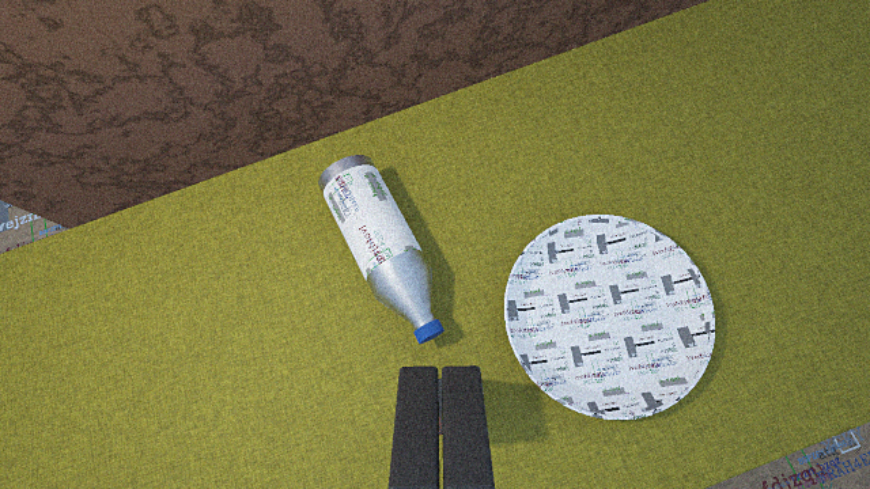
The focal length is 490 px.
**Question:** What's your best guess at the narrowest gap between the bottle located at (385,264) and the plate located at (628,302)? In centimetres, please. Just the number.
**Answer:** 6.5

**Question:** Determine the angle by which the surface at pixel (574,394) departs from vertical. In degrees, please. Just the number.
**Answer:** 49

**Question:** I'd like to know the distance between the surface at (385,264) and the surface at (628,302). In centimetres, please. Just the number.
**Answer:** 27.1

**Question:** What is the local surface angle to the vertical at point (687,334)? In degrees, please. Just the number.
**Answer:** 51

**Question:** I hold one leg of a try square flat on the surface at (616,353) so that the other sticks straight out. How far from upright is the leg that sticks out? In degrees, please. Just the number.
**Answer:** 0

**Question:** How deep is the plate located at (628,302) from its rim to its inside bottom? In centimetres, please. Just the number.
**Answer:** 2.2

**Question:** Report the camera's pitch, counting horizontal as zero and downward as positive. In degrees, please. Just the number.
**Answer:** 72

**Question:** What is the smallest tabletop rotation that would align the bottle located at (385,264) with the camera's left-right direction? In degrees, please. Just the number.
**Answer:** 62

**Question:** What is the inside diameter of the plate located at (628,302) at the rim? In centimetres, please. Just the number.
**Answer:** 21.3

